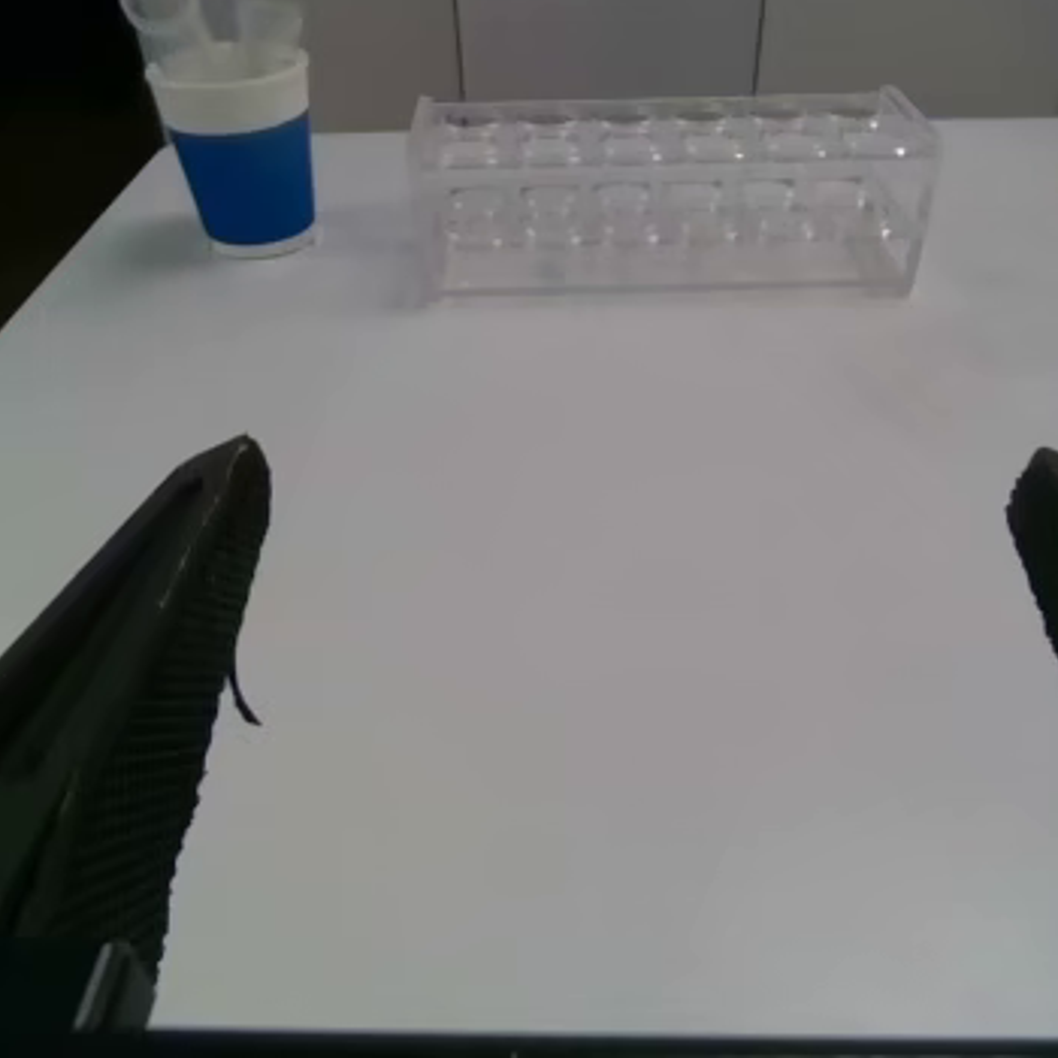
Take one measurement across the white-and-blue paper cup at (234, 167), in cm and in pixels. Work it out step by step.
Actual size ~ 8.7 cm
Endpoints: (227, 79), (242, 254)
Size in pixels = sqrt((242 - 227)**2 + (254 - 79)**2) = 176 px
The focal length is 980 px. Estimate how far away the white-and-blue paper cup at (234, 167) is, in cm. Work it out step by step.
Depth = focal length * actual size / size in pixels = 980 * 8.7 / 176 = 48.4 cm
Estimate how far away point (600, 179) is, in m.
0.440
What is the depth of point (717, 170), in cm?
43.9
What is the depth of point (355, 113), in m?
1.305
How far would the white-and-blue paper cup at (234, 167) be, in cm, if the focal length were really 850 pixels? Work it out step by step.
Depth = focal length * actual size / size in pixels = 850 * 8.7 / 176 = 42.0 cm
